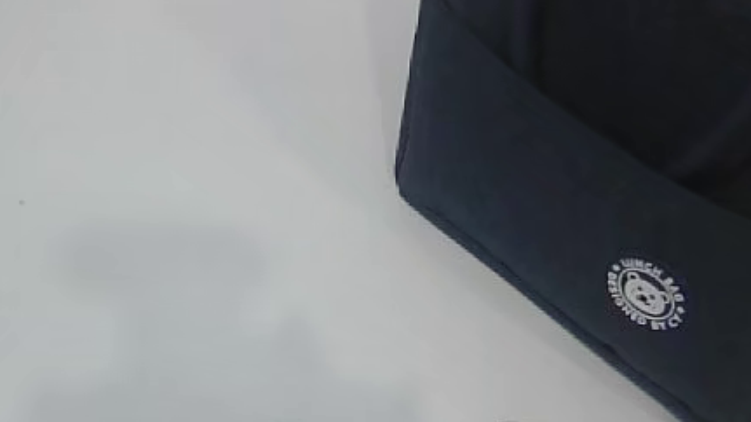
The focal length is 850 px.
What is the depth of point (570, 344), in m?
0.375
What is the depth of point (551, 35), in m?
0.296
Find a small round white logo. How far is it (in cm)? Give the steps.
Position in the image: (647, 293)
Edges: (616, 264), (678, 325)
Size in pixels = sqrt((678 - 616)^2 + (325 - 264)^2) = 87 px
Real size: about 3.2 cm
Distance = focal length * real size / size in pixels = 850 * 3.2 / 87 = 31.3 cm
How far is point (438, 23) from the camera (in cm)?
33.3
